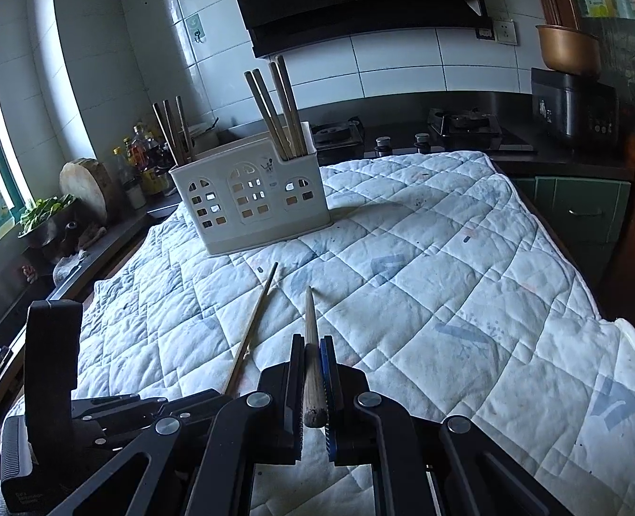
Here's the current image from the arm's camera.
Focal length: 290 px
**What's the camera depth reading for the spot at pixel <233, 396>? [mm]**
about 215 mm

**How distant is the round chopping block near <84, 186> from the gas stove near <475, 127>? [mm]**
about 1310 mm

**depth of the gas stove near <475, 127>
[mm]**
about 731 mm

